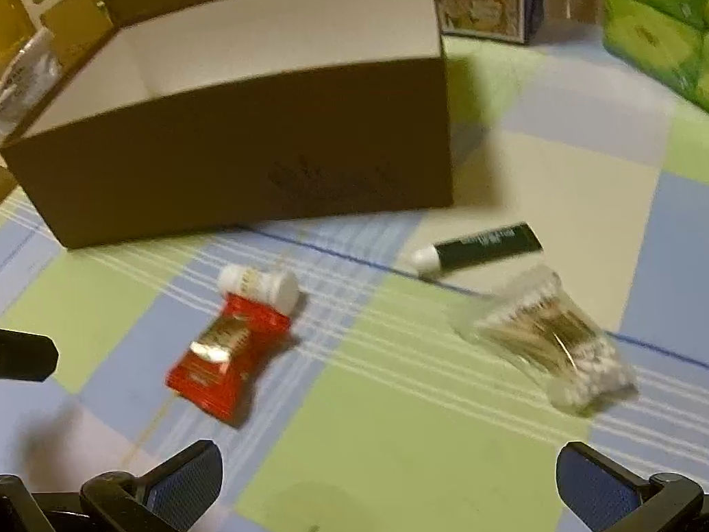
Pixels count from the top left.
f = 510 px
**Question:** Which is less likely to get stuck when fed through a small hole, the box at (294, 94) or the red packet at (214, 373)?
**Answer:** the red packet

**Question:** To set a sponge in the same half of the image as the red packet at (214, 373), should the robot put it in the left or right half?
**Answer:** left

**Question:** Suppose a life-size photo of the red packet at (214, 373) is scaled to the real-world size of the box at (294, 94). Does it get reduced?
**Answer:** no

